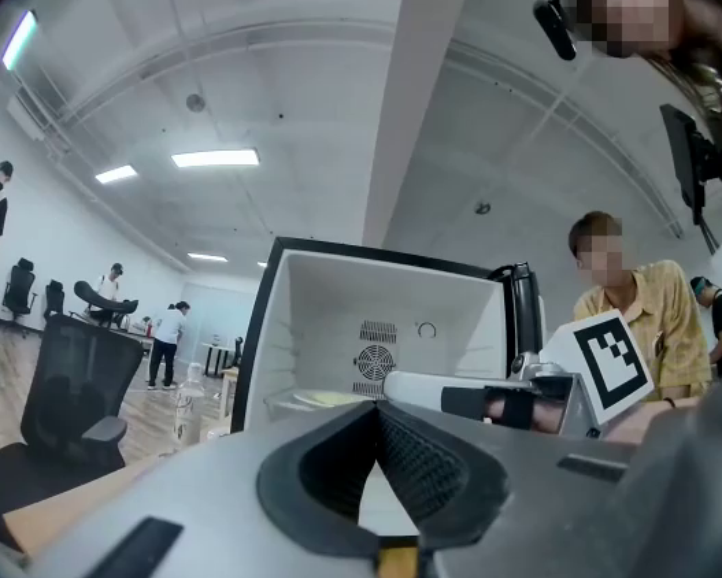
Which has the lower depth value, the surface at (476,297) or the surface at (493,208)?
The surface at (476,297).
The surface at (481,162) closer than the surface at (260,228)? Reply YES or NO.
YES.
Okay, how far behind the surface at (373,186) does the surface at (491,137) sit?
0.56 m.
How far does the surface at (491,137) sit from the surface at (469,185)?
0.74 m.
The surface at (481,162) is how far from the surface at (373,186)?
1.94 m.
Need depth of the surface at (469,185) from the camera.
2.56 m.
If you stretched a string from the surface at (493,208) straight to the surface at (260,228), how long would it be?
4.50 m.
